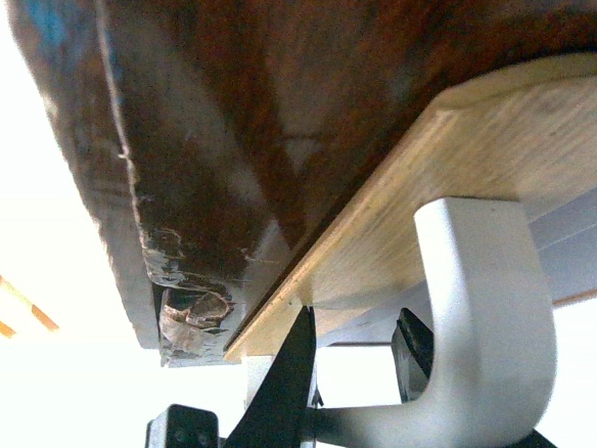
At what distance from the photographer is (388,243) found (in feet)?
0.216

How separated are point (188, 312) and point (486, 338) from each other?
0.084 m

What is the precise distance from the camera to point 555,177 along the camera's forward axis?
48 mm

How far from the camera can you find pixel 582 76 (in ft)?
0.113

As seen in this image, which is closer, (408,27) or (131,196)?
(408,27)

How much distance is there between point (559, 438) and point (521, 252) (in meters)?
0.230

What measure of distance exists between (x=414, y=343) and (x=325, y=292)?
0.070ft

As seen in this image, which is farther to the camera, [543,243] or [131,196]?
[543,243]

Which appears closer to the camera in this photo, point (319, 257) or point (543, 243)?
point (319, 257)

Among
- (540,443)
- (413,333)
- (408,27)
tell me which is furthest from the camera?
(413,333)

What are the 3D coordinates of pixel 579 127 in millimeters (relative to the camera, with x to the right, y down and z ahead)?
(28, -10, 40)

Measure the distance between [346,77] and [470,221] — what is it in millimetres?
26

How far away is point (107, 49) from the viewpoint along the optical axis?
0.036 meters

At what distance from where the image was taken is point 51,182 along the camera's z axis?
0.064 m

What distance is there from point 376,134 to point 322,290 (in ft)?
0.163

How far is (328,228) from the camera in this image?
65mm

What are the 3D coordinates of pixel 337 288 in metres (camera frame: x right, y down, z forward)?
(0.009, 0.014, 0.088)

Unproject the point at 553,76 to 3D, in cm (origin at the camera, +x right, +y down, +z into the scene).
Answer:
(2.2, -1.3, 3.5)

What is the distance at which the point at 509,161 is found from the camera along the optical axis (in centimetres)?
4.5

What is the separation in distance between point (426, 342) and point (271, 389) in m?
0.032

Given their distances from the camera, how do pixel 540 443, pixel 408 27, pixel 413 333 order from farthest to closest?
pixel 413 333 > pixel 540 443 > pixel 408 27

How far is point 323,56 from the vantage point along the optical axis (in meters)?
0.036

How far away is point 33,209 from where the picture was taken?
0.239 feet
